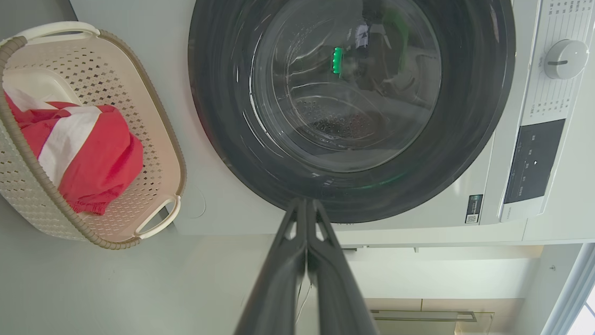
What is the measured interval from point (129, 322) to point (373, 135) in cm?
56.4

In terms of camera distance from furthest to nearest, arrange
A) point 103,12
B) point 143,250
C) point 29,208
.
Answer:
1. point 143,250
2. point 103,12
3. point 29,208

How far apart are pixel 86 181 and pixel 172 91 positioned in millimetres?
189

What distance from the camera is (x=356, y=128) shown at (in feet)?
1.468

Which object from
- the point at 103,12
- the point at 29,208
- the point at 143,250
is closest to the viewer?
the point at 29,208

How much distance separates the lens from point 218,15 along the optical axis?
35.6cm

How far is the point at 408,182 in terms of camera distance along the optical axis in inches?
16.09

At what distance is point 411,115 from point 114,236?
463mm

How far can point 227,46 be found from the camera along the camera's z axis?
377 millimetres

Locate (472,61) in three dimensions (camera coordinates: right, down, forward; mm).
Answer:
(226, -137, 323)

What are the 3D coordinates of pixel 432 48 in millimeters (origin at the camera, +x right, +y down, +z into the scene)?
(192, -169, 361)

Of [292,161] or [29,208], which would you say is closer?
[29,208]

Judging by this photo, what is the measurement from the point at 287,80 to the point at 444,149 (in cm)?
26.9

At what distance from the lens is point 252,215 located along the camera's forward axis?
0.538m

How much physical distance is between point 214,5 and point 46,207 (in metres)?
0.316

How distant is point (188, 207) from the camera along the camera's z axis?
0.560 meters

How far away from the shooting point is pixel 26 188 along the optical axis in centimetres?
28.2

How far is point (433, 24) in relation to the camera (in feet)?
1.119

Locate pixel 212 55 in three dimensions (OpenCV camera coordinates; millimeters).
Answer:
(-120, -161, 379)

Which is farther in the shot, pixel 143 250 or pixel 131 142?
pixel 143 250

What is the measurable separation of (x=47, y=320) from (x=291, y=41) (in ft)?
1.772

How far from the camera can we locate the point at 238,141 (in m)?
0.428

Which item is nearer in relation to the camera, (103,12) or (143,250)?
(103,12)
